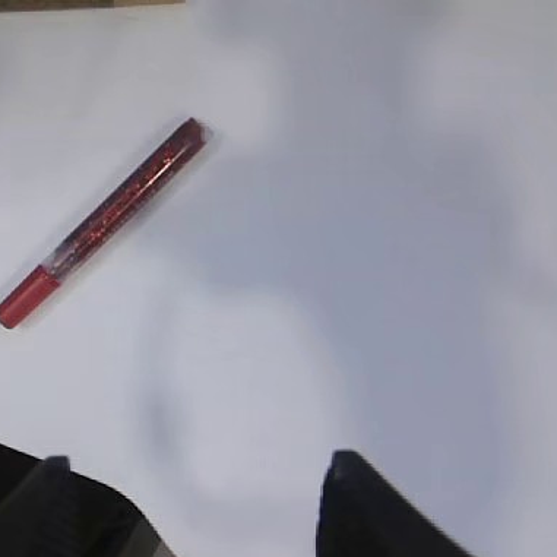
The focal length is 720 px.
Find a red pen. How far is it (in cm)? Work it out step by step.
Position in the image: (186, 142)
Endpoints: (1, 322), (200, 127)
Size in the image = sqrt((200 - 1)^2 + (322 - 127)^2) = 279 px
Real size ≈ 12.9 cm
Distance from the camera = focal length * real size / size in the image = 720 * 12.9 / 279 = 33.3 cm
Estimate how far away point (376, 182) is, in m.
0.332
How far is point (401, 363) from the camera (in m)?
0.333
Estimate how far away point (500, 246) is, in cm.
32.8
